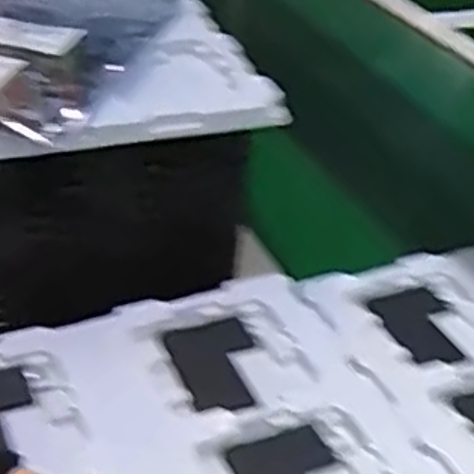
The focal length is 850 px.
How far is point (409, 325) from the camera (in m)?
0.57
